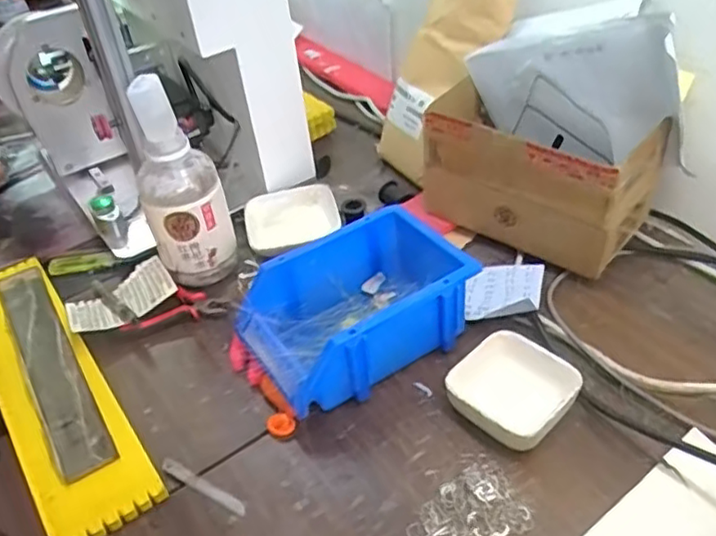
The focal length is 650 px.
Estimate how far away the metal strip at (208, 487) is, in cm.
48.1
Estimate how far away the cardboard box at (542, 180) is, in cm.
63.0
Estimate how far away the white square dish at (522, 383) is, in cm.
50.5
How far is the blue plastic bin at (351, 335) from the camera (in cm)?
56.2
